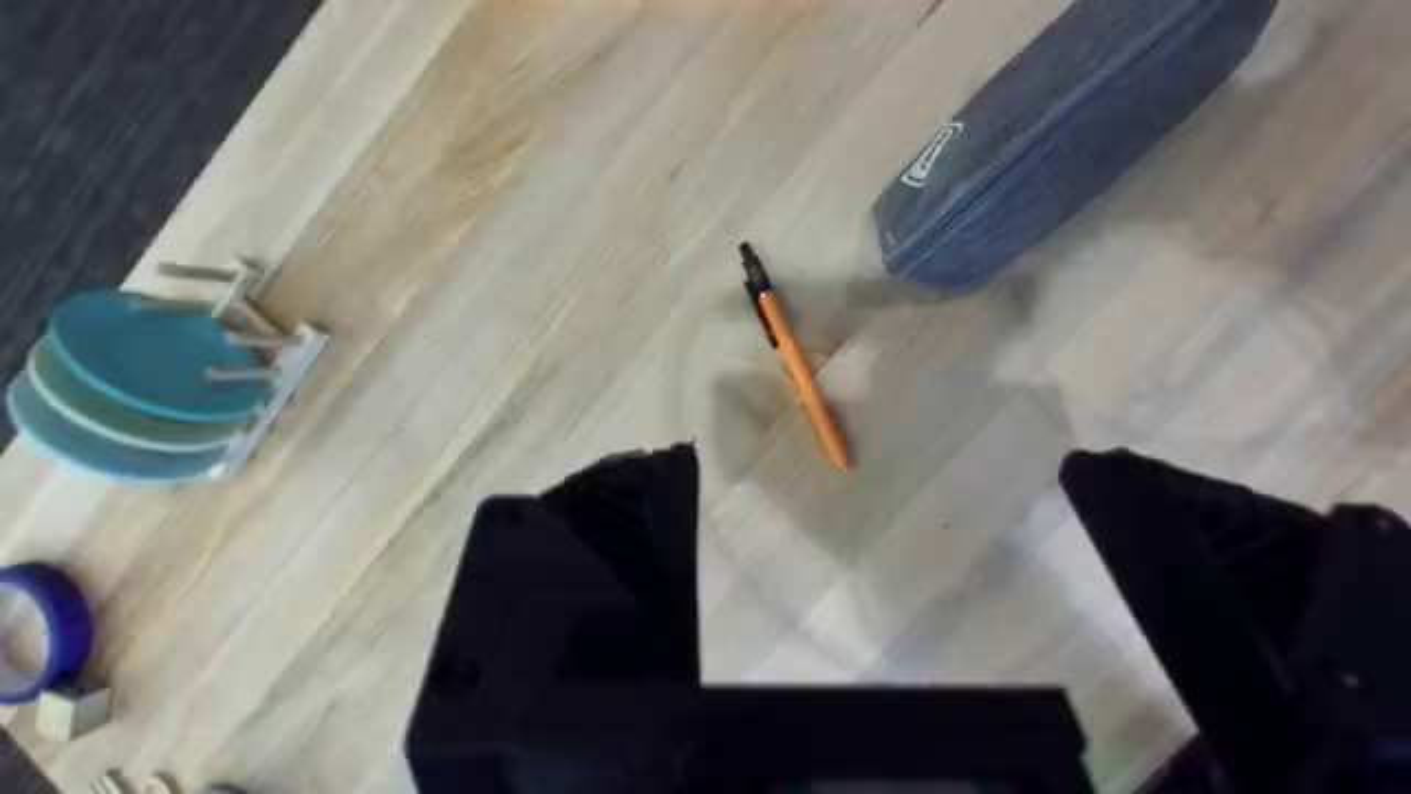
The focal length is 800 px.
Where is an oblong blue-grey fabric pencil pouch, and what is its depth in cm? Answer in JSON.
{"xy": [1129, 58], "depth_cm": 35.1}
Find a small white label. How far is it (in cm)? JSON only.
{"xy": [918, 173], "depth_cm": 41.9}
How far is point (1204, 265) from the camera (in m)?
0.433
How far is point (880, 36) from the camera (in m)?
0.461
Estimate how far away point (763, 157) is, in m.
0.476
